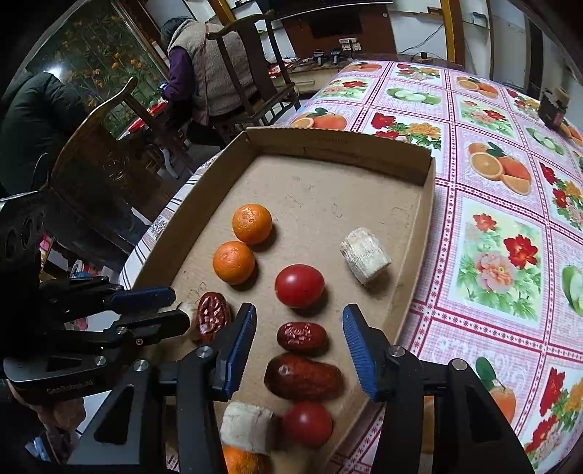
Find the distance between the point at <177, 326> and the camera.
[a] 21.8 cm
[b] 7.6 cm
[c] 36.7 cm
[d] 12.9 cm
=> [d] 12.9 cm
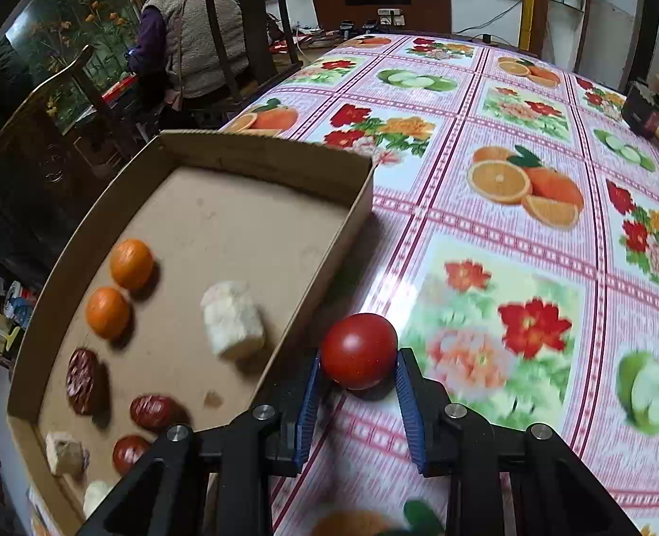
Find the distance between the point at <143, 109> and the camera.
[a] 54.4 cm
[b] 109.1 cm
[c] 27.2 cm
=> [b] 109.1 cm
